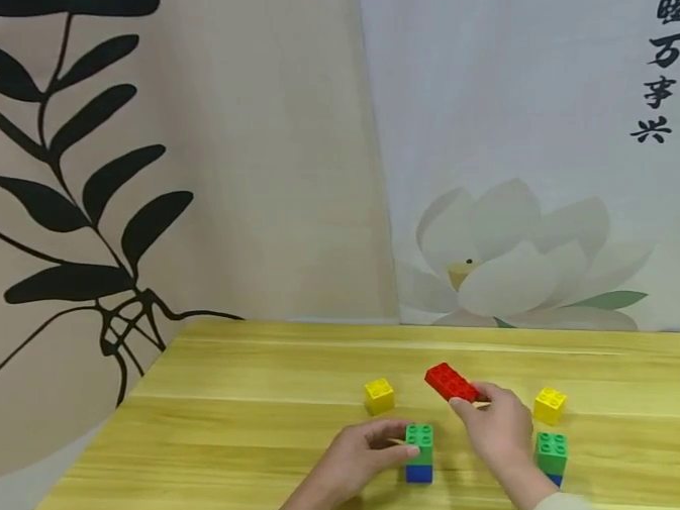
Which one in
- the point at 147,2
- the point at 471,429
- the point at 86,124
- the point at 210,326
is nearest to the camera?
the point at 471,429

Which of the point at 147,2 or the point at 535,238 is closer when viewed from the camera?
the point at 147,2

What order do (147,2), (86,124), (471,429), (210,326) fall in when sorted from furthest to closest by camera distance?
(210,326) > (86,124) > (147,2) > (471,429)

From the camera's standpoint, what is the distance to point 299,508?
0.470 meters

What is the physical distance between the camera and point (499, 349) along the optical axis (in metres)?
0.768

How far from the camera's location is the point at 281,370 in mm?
786

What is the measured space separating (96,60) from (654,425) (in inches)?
34.80

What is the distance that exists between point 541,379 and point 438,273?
0.783 feet

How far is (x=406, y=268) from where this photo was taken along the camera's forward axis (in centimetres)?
77.6

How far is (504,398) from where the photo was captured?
50.7 cm

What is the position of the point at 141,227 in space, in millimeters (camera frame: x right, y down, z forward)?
(-289, -47, 778)

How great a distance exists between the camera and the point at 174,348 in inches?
34.06

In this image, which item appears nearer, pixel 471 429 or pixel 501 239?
pixel 471 429

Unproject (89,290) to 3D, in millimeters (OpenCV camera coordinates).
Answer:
(-320, 49, 697)

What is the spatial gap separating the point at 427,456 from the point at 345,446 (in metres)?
0.101

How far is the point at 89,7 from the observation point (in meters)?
0.600

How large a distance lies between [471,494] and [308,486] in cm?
21.3

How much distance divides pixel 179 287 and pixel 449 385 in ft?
1.707

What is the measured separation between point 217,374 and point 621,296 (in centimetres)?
65.9

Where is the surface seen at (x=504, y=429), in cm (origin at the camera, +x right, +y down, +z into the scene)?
(16.4, 19.4, 47.3)

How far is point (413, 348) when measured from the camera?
799 mm

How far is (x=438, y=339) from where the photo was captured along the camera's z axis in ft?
2.654
